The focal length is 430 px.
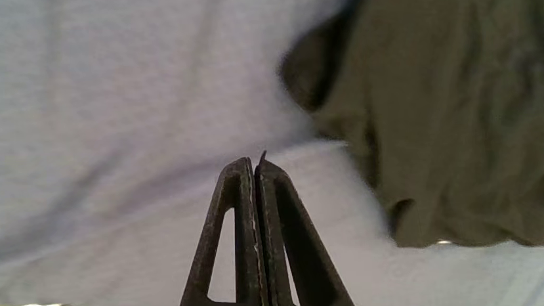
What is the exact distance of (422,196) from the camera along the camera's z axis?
294 mm

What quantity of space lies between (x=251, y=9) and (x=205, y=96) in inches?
2.01

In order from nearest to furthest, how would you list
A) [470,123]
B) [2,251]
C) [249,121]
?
[2,251] → [249,121] → [470,123]

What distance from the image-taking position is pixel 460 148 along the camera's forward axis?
306mm

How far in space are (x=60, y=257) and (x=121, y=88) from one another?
3.91 inches

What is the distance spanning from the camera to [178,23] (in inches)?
8.29

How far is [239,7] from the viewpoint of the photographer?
0.226 m

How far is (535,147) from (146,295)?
0.971 feet

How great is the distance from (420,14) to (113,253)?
226 millimetres

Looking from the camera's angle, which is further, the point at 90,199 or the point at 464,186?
the point at 464,186

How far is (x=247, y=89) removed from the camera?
0.784ft

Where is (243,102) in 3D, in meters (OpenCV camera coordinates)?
(-0.016, -0.028, 0.239)

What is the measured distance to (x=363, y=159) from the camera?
0.269 metres

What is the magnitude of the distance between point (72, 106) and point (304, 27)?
0.438 ft

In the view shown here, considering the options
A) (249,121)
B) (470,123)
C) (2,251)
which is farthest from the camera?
(470,123)

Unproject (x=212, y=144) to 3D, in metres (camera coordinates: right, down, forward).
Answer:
(-0.033, -0.005, 0.234)

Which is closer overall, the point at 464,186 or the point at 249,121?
the point at 249,121

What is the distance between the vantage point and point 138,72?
205 mm

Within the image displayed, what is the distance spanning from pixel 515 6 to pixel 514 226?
6.70 inches

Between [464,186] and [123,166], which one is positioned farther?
[464,186]

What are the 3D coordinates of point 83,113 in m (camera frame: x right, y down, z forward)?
(-0.089, -0.019, 0.196)

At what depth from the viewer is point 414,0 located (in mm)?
265

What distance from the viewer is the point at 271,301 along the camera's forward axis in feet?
0.264
